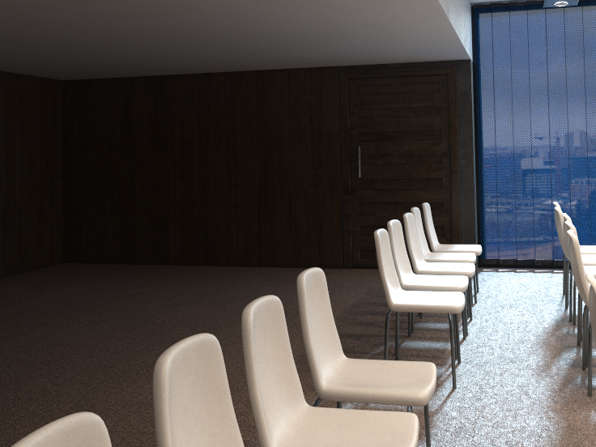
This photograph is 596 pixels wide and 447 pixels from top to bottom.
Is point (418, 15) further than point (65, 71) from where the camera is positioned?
No

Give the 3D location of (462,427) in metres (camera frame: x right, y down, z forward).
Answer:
(0.84, 1.02, 3.72)

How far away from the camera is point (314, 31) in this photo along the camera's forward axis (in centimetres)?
600

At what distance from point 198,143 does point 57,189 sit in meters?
2.07

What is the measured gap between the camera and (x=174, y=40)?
6384 mm

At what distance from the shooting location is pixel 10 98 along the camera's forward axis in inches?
342

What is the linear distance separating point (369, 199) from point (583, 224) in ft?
8.12

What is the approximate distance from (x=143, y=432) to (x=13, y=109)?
6115 mm

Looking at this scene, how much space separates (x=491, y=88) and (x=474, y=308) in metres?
3.03

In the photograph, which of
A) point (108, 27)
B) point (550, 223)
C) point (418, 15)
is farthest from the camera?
point (550, 223)

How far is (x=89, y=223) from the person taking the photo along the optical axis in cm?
970

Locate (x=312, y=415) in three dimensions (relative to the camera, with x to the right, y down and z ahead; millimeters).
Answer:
(56, 674, 2636)

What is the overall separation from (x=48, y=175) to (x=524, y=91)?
613 centimetres

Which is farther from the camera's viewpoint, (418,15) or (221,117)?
(221,117)

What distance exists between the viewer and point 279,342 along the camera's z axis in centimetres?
264

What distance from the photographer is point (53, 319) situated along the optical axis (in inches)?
255

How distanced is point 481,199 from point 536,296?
1.84 m

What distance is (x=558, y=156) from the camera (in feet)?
26.3

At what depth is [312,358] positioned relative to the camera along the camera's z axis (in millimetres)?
2907

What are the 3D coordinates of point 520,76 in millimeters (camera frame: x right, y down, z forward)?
(2605, -1709, 8060)

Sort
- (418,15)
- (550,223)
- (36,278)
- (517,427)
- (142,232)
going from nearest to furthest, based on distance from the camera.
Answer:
1. (517,427)
2. (418,15)
3. (550,223)
4. (36,278)
5. (142,232)

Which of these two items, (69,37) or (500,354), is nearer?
(500,354)

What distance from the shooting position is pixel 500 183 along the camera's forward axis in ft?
27.1
